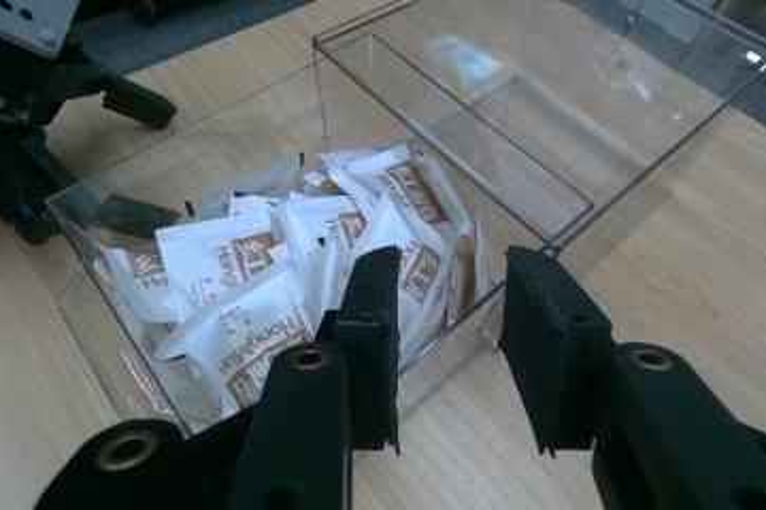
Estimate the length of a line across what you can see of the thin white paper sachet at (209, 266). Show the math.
Physical size ≈ 4.3 cm
Endpoints: (168, 276), (267, 252)
Size in pixels = √((267 - 168)² + (276 - 252)²) = 102 px
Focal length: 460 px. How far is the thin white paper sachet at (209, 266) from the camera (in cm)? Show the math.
Distance = focal length × physical size / size in pixels = 460 × 4.3 / 102 = 19.4 cm
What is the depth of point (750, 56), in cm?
24.6
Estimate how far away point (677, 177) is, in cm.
33.5
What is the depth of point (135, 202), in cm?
21.0
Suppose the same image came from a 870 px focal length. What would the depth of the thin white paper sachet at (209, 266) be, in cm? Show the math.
Distance = focal length × physical size / size in pixels = 870 × 4.3 / 102 = 36.7 cm
